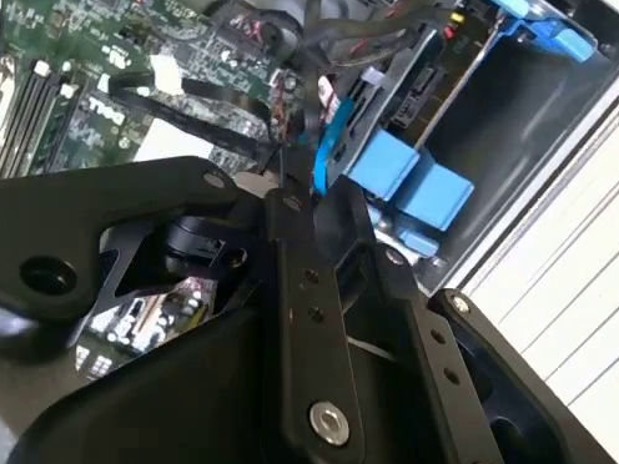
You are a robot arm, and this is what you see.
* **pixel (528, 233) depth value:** 406 mm.
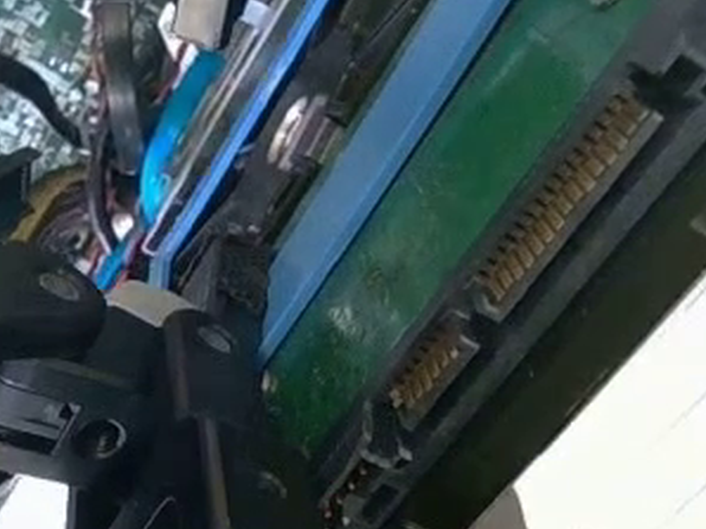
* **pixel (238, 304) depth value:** 139 mm.
